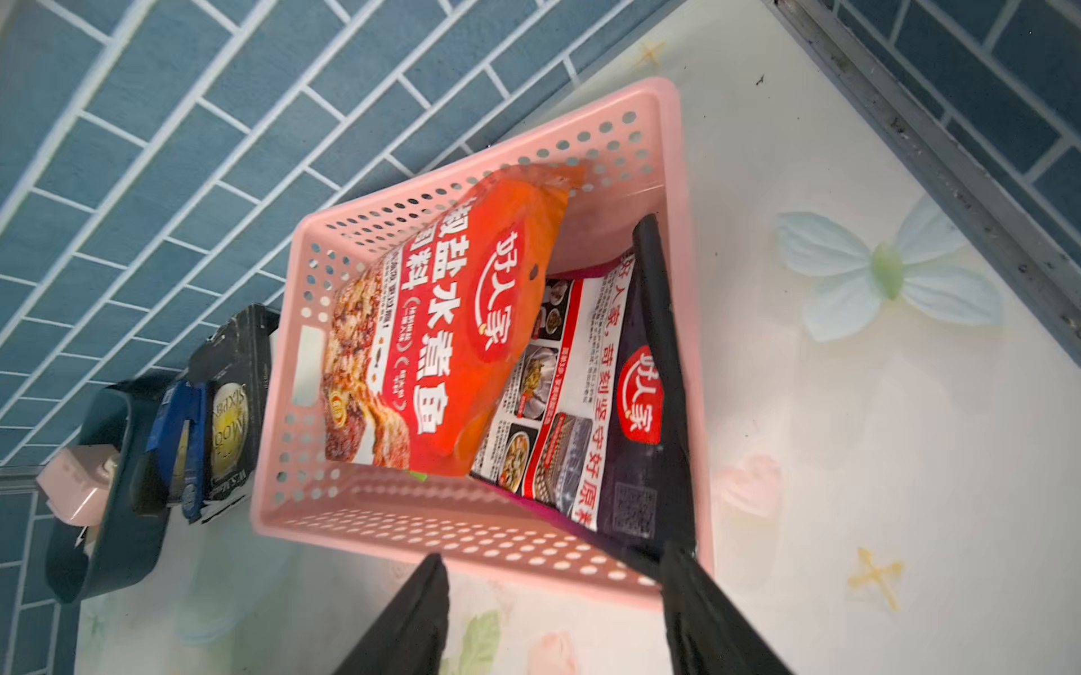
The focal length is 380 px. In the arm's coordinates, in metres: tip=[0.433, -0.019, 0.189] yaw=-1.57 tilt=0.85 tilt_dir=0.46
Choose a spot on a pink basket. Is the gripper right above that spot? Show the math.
Pink basket: at (437, 507)
Going straight down, the gripper lands at: (638, 520)
Error right in the image ≈ -0.185 m
Error up in the image ≈ -0.010 m (as if seen from straight overhead; perspective puts the point's pixel above the landing spot)
Image right, in the arm's axes = (cos(yaw), sin(yaw)) = (cos(-1.57), sin(-1.57)) = (0.001, -1.000)
Image up, in the arm's axes = (-sin(yaw), cos(yaw)) = (1.000, 0.001)
Move = error right × image right + error up × image up = -0.185 × (0.001, -1.000) + (-0.010) × (1.000, 0.001) = (-0.010, 0.185) m
Target = tip + move = (0.433, -0.019) + (-0.010, 0.185) = (0.423, 0.166) m
Distance to move = √((-0.010)² + 0.185²) = 0.185 m
Lined up (within 0.02 m)? 0.185 ≥ 0.02, so no
